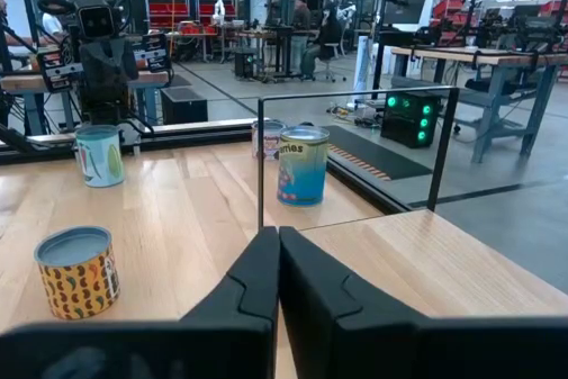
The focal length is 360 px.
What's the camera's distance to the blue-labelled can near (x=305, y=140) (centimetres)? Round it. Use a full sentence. Relative to the camera, the blue-labelled can near (x=305, y=140) sits at a depth of 48 centimetres.
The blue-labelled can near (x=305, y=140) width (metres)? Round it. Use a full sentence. The blue-labelled can near (x=305, y=140) measures 0.06 metres across.
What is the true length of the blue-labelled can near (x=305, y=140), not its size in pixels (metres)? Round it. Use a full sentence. The estimate for the length of the blue-labelled can near (x=305, y=140) is 0.11 metres.
